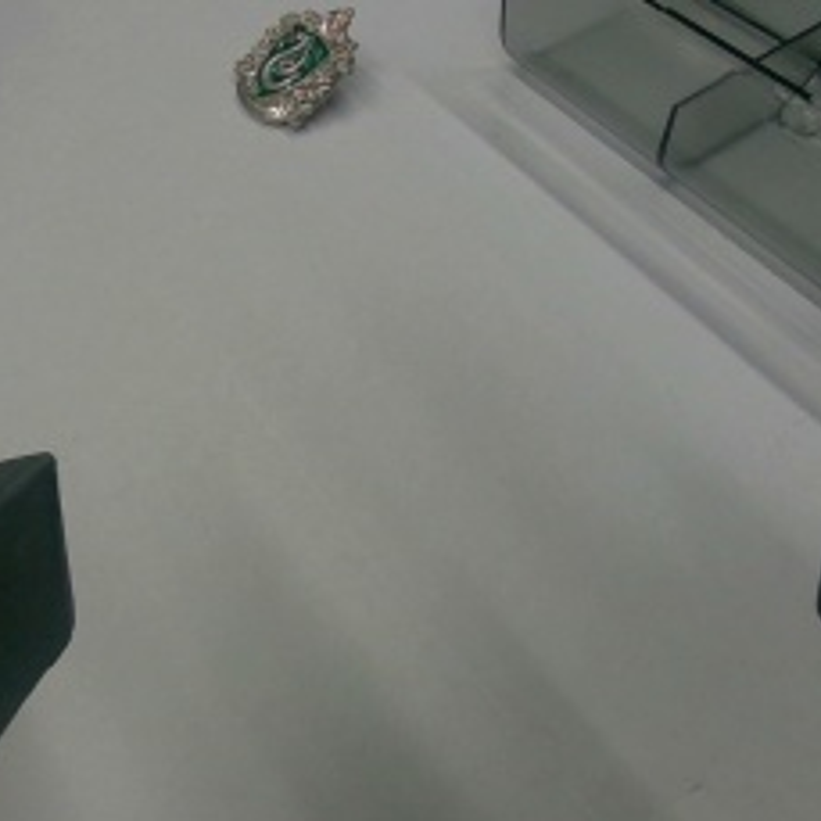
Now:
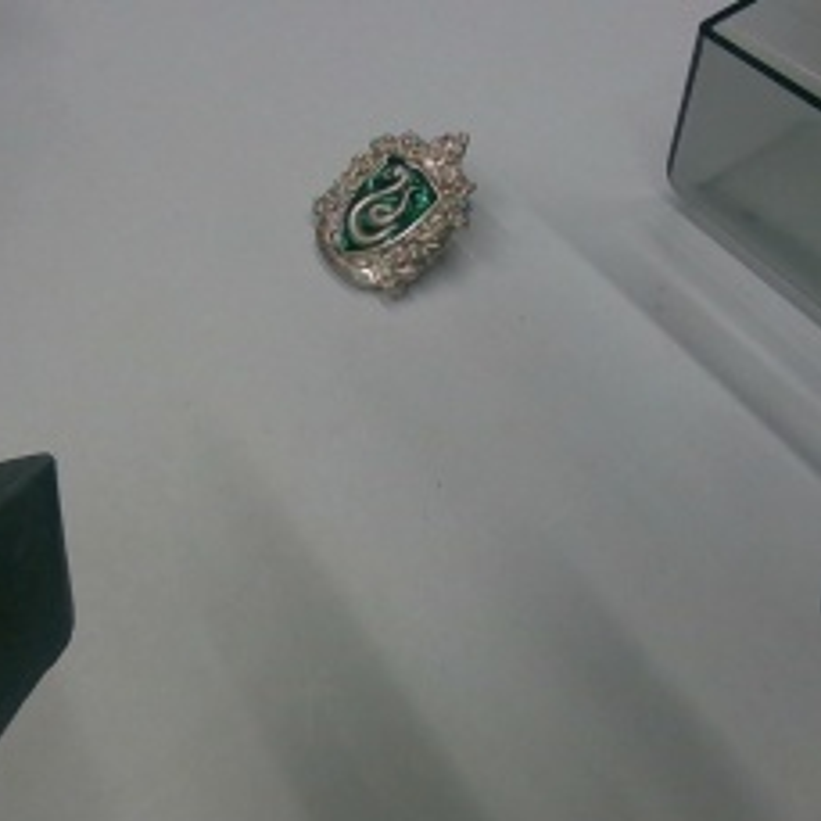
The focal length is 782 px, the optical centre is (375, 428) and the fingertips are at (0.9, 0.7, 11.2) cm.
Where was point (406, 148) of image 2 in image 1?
[307, 20]
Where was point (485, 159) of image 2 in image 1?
[369, 37]
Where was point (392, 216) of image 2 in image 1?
[294, 68]
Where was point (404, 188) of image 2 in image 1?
[304, 47]
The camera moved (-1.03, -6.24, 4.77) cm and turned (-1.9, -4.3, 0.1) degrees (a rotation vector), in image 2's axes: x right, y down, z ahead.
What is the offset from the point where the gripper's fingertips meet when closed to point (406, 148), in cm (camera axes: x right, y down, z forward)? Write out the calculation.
Same point in image 1: (307, 20)
Lens distortion: small
Corrected for the turn = (307, 20) rotated by (1.9, 4.3, -0.1) degrees = (364, -12)
Disparity in y = -12 - 148 = -160 px
Pixels from centre = -12 - 428 = -440 px
Depth = (focal length * move down - pixels from centre * move ahead) / disparity = (782 * (-6.24) - (-440) * 4.77) / (-160) = (-4879.68 - (-2098.8)) / (-160) = -2780.88 / (-160) = 17.4 cm
Right of the camera = (x - centre x) * depth / focal length = (406 - 375) * 17.4 / 782 = 0.7 cm
Down from the camera = (y - centre y) * depth / focal length = (148 - 428) * 17.4 / 782 = -6.2 cm
Offset = (right, down, depth) - fingertips = (0.7, -6.2, 17.4) - (0.9, 0.7, 11.2) = (-0.2, -6.9, 6.2) cm
If I closed now, would that point be between the fingertips? no
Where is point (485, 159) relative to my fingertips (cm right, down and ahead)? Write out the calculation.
Same point in image 1: (369, 37)
Lens distortion: small
Corrected for the turn = (369, 37) rotated by (1.9, 4.3, -0.1) degrees = (427, 3)
Disparity in y = 3 - 159 = -156 px
Pixels from centre = 3 - 428 = -425 px
Depth = (focal length * move down - pixels from centre * move ahead) / disparity = (782 * (-6.24) - (-425) * 4.77) / (-156) = (-4879.68 - (-2027.25)) / (-156) = -2852.43 / (-156) = 18.3 cm
Right of the camera = (x - centre x) * depth / focal length = (485 - 375) * 18.3 / 782 = 2.6 cm
Down from the camera = (y - centre y) * depth / focal length = (159 - 428) * 18.3 / 782 = -6.3 cm
Offset = (right, down, depth) - fingertips = (2.6, -6.3, 18.3) - (0.9, 0.7, 11.2) = (1.7, -7.0, 7.1) cm
If I closed now, would that point be between the fingertips? no
